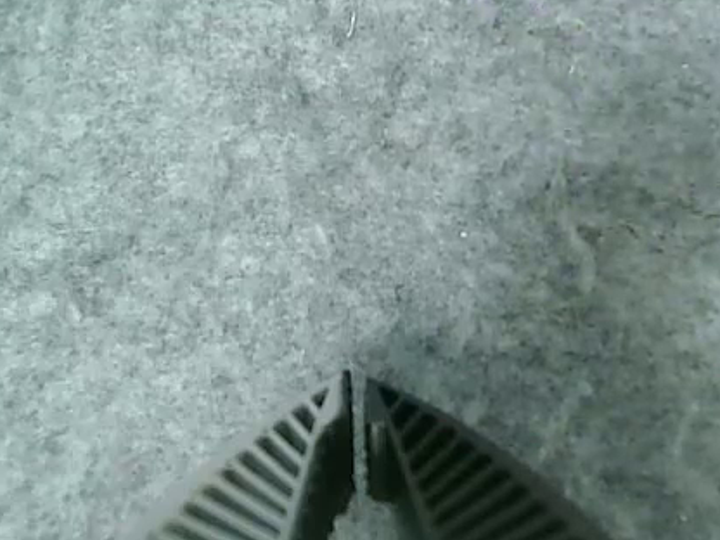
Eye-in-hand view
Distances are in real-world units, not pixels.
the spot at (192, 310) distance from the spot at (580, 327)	8 cm.
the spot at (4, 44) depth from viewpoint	18 cm.
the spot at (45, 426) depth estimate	16 cm.
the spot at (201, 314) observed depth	16 cm.
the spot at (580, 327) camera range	15 cm.
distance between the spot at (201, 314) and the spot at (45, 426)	4 cm.
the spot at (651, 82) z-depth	17 cm.
